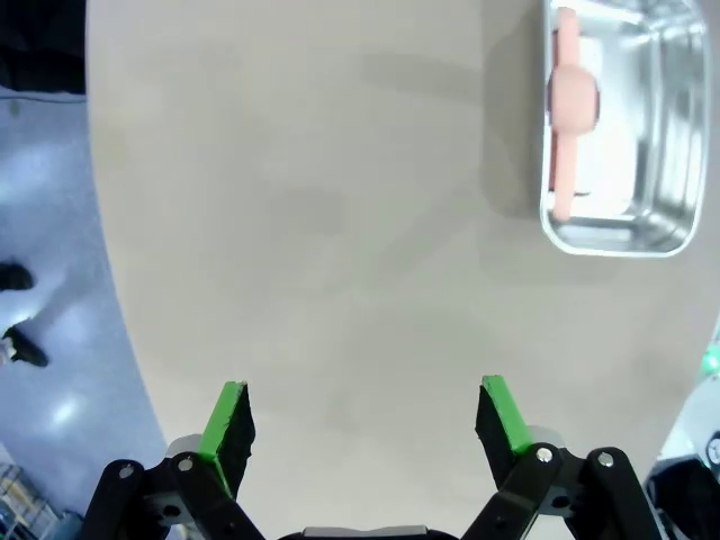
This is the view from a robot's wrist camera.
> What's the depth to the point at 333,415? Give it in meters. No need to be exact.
Close to 0.37 m.
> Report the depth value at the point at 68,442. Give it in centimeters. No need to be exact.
Looks like 180 cm.
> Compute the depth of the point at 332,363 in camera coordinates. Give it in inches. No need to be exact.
It's about 14 in away.
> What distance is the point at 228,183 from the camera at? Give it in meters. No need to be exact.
It's 0.29 m away.
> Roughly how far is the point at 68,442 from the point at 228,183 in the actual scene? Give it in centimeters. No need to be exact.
Around 241 cm, point to point.
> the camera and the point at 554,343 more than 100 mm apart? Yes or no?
yes
